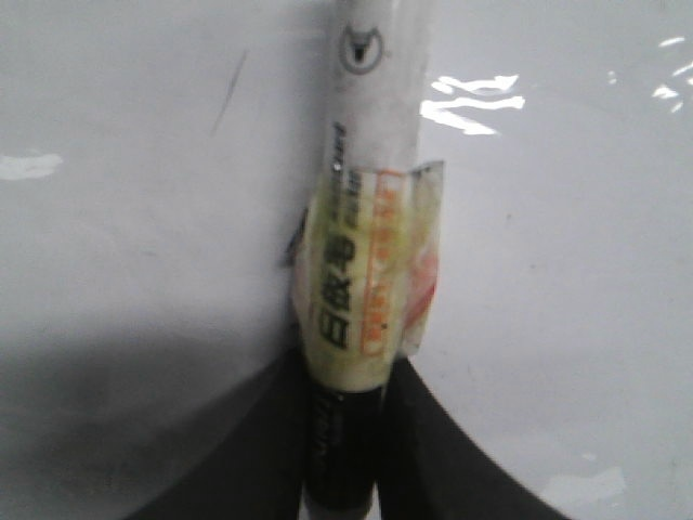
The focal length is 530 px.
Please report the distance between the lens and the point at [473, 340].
roughly 12.3 centimeters

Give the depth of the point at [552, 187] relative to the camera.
roughly 11.3 centimeters

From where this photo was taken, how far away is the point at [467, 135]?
roughly 10.8 centimeters

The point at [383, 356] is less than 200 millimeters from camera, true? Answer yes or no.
yes

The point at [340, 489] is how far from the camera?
roughly 9.6 centimeters

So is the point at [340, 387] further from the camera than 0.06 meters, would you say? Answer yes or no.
yes

